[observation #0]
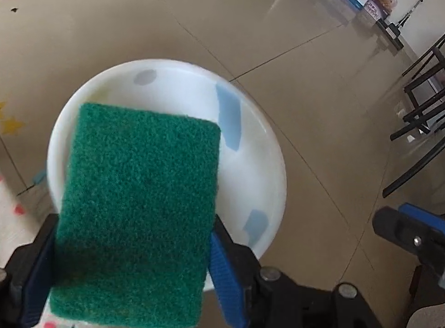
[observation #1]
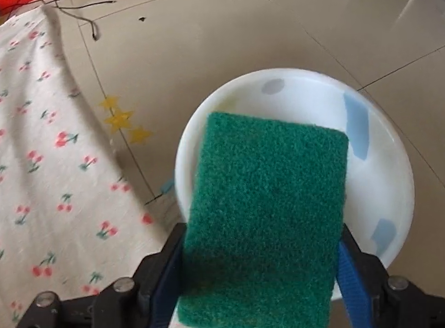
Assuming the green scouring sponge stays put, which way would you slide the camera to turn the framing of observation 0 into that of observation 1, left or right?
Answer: left
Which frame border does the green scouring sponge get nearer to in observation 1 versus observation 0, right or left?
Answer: right
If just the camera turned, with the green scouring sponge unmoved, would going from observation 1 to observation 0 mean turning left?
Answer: no
